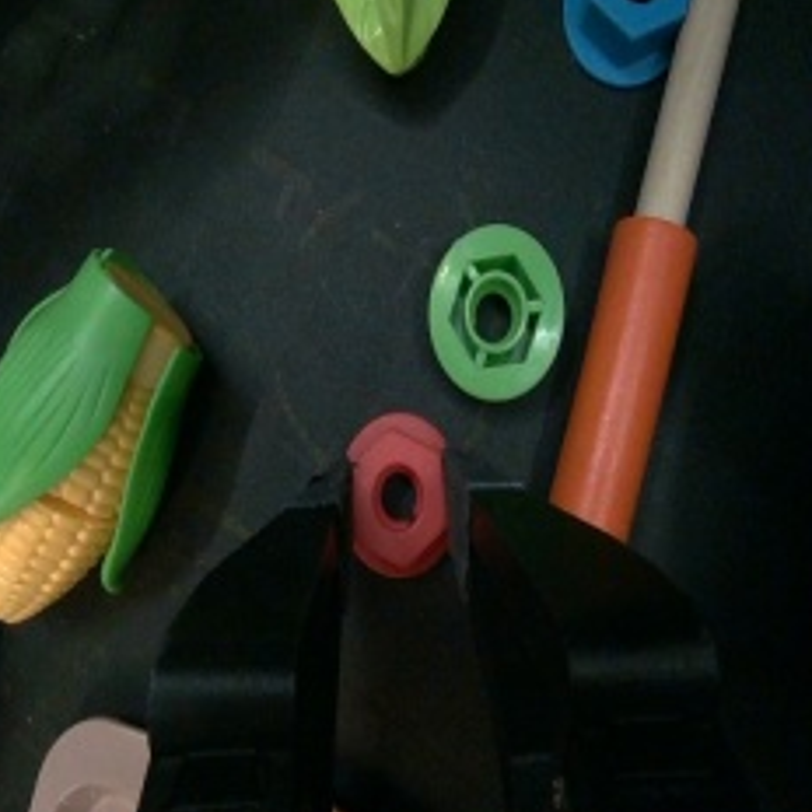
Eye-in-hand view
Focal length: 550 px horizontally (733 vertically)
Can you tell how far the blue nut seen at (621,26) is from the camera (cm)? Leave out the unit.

13.6

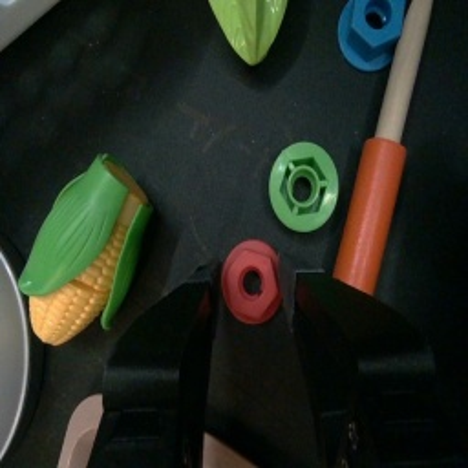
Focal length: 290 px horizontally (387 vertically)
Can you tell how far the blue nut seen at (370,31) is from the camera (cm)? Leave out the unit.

13.9

